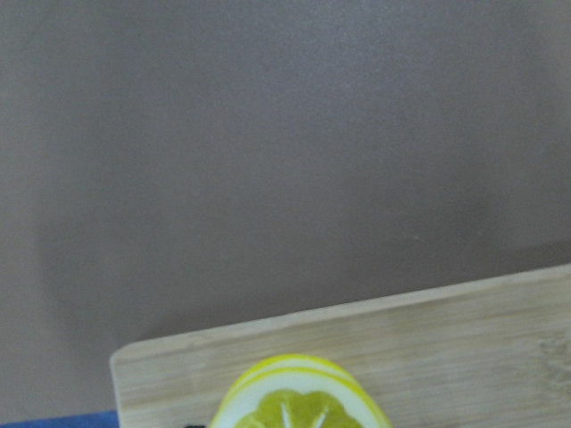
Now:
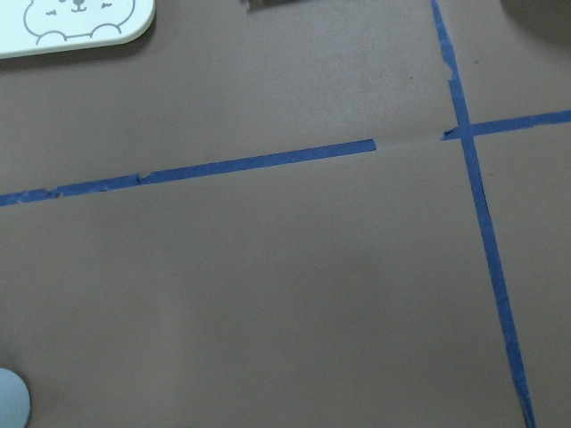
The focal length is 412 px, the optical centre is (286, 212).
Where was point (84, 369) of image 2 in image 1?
out of view
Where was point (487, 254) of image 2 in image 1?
out of view
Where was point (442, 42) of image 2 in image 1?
out of view
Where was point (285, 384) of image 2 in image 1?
out of view
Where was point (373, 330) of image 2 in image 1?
out of view
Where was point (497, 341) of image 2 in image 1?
out of view
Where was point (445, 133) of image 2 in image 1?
out of view
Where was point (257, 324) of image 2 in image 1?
out of view
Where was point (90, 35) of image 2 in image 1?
out of view
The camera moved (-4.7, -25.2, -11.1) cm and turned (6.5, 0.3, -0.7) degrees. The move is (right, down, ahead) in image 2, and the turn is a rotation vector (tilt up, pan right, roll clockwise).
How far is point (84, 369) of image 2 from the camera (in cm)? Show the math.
In image 1: out of view, so can't triangulate
Estimated depth ~ 31.6 cm
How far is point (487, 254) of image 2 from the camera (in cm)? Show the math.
In image 1: out of view, so can't triangulate
Estimated depth ~ 31.1 cm
